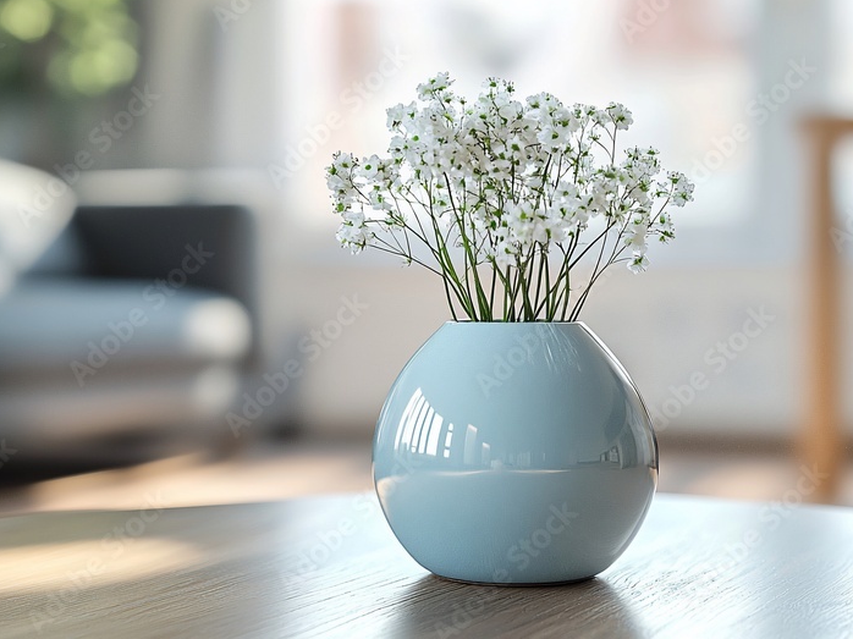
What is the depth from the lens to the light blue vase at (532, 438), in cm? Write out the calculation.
Edge pixels: (371, 452), (657, 452)
Real size parallel to the image plane ≈ 17.4 cm
Apparent size = 657 - 371 = 286 px
Focal length ≈ 1260 px
Depth = focal length * real size / apparent size = 1260 * 17.4 / 286 = 76.7 cm
